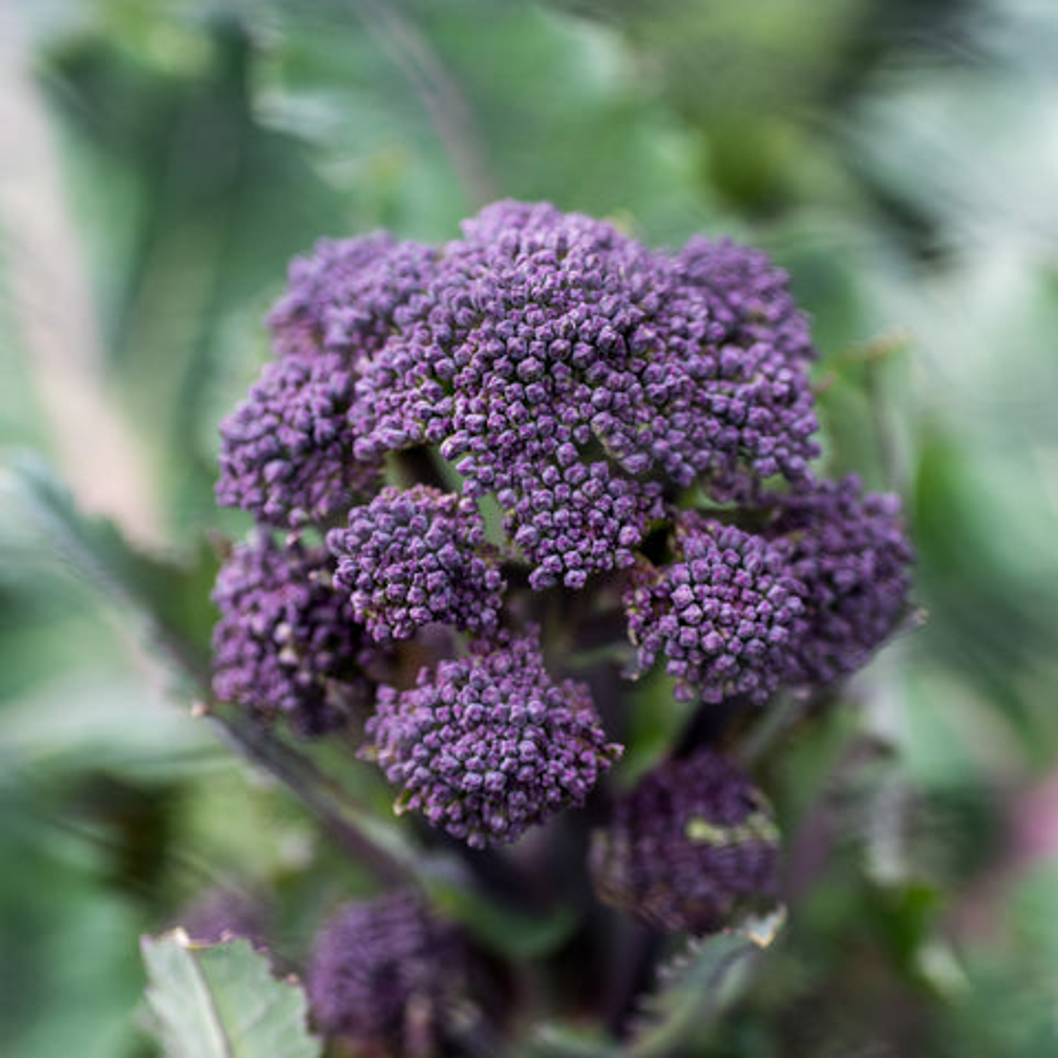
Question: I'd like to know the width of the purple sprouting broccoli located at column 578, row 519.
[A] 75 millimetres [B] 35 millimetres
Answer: A

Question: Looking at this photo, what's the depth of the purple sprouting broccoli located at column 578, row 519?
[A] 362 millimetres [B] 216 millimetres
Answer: B

